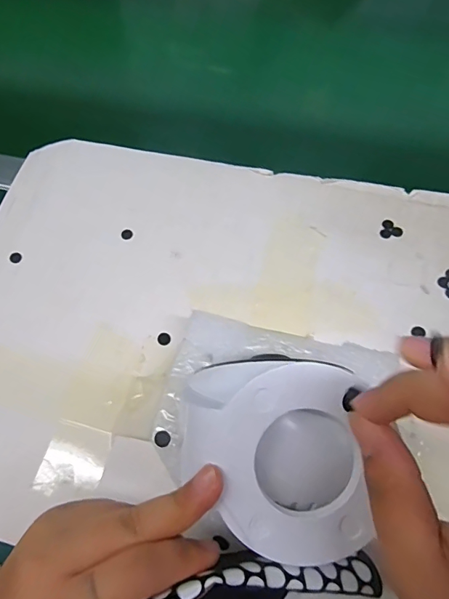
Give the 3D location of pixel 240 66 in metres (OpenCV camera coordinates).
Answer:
(0.039, -0.613, 1.100)

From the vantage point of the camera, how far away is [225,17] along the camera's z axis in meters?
1.010

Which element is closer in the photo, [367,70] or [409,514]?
[409,514]

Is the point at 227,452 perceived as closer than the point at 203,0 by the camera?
Yes

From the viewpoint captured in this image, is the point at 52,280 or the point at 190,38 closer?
the point at 52,280

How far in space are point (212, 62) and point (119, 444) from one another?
1.067 m

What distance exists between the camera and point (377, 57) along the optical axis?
1.102 metres

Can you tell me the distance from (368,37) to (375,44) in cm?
2.6

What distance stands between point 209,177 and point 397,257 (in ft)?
0.598

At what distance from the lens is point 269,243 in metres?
0.382

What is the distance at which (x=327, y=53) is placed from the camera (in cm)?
109.6

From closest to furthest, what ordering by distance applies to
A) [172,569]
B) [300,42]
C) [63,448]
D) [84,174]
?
[172,569], [63,448], [84,174], [300,42]

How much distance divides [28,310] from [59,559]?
22.8cm

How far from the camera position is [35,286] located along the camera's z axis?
35.6 cm

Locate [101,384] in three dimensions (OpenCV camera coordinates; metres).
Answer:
(-0.096, 0.065, 0.320)

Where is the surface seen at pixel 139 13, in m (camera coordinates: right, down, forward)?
(-0.218, -0.729, 1.042)

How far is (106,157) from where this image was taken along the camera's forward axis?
408 millimetres

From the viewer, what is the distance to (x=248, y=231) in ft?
1.261

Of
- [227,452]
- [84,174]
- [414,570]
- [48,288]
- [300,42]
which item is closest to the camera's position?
[414,570]

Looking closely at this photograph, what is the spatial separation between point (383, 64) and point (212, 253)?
40.32 inches

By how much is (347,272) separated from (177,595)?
10.99 inches

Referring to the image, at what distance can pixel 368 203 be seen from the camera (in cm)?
39.0

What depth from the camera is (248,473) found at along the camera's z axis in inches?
7.39
